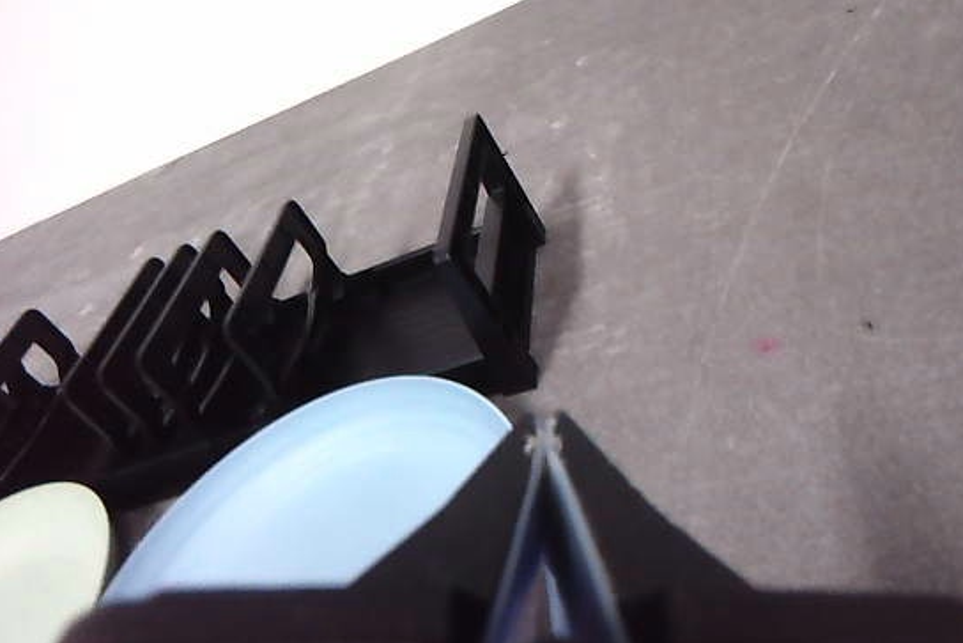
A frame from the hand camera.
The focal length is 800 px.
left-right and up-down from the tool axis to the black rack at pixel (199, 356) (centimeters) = left: 17 and down: 11
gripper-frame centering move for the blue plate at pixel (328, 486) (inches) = left: 4 and down: 5
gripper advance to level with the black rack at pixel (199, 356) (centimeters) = 25
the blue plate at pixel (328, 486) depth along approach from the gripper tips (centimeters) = 16
